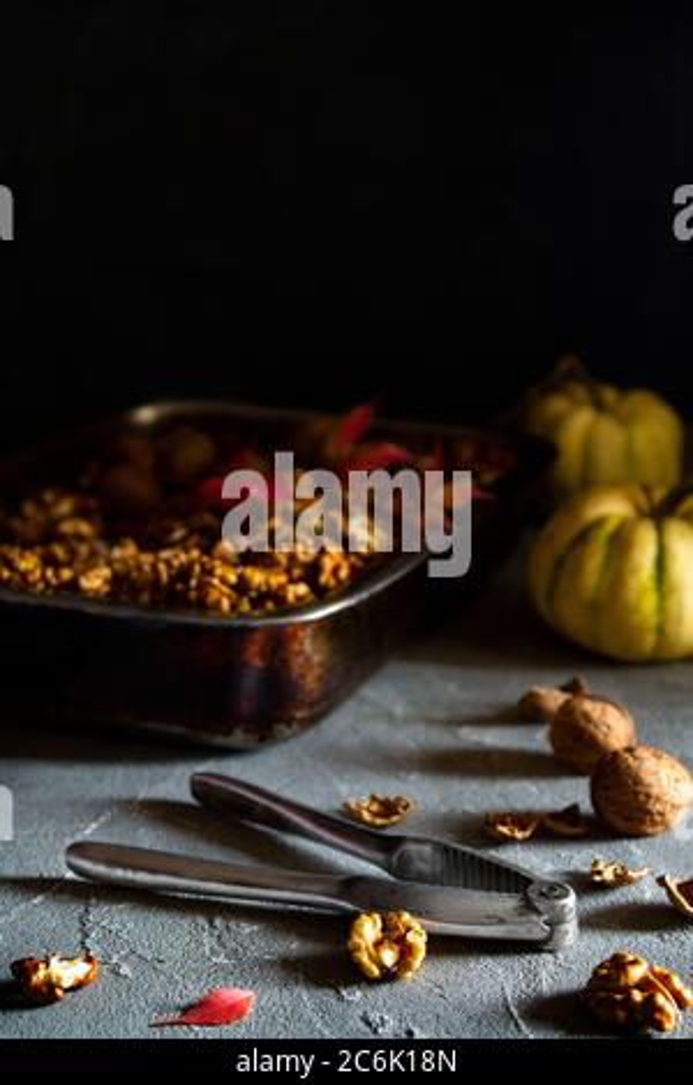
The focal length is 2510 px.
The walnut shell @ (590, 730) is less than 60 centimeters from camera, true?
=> no
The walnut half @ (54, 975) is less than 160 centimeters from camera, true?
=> yes
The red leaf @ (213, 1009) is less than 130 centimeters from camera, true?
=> yes
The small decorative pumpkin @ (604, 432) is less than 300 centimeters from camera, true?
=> yes
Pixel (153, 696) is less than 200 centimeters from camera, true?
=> yes
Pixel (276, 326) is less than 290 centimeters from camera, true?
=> yes
